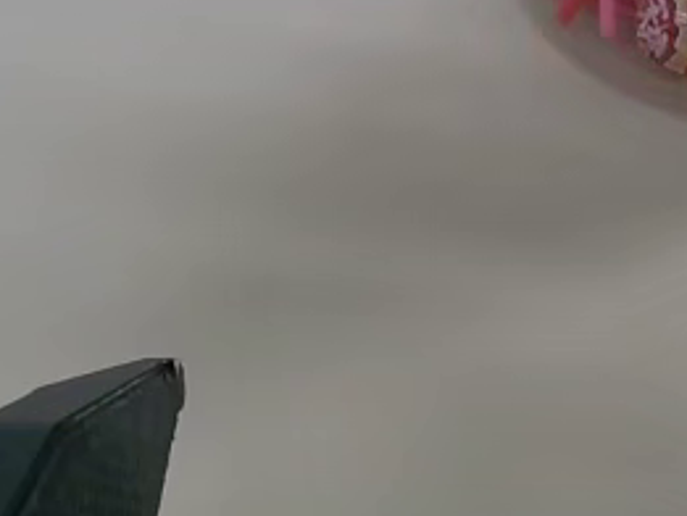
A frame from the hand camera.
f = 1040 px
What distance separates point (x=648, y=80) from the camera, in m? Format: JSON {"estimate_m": 0.232}
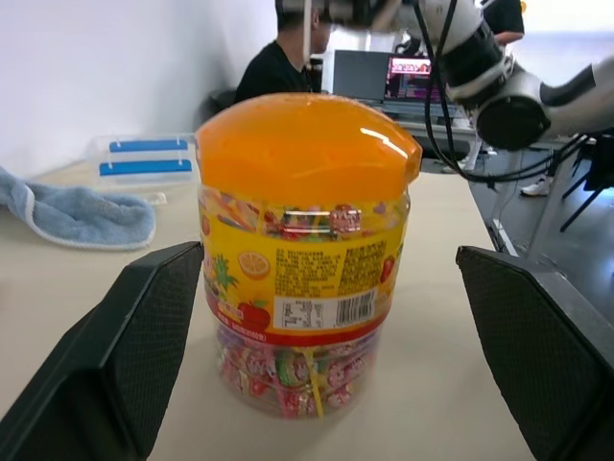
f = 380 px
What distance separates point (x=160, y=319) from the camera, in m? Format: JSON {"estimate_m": 0.072}
